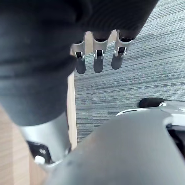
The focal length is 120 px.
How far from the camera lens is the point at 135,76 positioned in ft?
2.027

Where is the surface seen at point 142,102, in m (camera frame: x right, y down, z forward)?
(0.246, 0.053, 0.593)

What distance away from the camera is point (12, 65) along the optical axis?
1.91 inches

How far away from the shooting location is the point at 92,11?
0.203ft

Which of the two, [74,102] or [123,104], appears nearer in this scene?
[123,104]

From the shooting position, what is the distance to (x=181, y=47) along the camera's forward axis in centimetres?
54.7

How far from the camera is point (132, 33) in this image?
10.1 cm

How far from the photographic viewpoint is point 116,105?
0.645m

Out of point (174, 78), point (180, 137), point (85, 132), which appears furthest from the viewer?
point (85, 132)

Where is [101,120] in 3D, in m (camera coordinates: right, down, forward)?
(0.051, 0.162, 0.674)

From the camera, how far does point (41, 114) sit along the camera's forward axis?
6.4 centimetres

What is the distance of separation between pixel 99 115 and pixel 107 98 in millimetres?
115

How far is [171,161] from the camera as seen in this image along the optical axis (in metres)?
0.083

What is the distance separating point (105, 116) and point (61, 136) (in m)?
0.610

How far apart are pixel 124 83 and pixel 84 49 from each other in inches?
20.69

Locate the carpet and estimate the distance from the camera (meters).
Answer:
(149, 58), 0.597 meters

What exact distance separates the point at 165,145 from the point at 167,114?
9.6 cm
